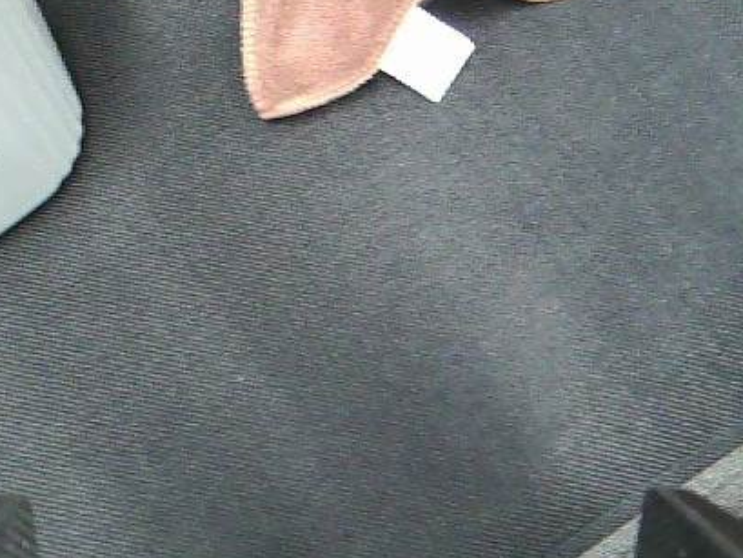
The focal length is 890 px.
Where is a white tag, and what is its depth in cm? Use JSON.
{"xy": [429, 51], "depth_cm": 35.1}
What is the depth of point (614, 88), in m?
0.351
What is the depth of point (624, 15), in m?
0.359
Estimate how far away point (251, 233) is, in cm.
34.3
